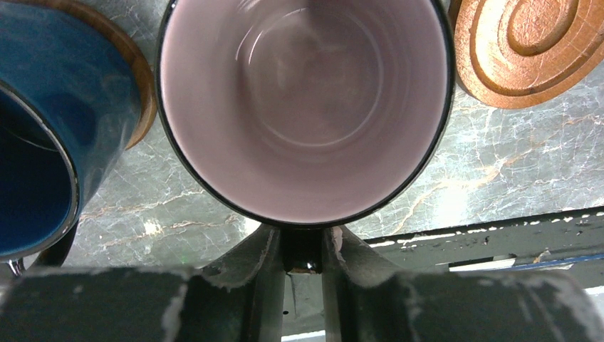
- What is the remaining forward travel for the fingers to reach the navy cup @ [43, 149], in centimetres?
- 4 cm
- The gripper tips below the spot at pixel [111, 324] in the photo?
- no
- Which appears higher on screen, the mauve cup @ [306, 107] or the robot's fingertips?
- the mauve cup @ [306, 107]
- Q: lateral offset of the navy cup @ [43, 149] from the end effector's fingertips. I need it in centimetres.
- left: 15 cm
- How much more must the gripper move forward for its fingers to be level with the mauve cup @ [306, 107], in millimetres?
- 33 mm
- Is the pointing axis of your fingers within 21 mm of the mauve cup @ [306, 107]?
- no
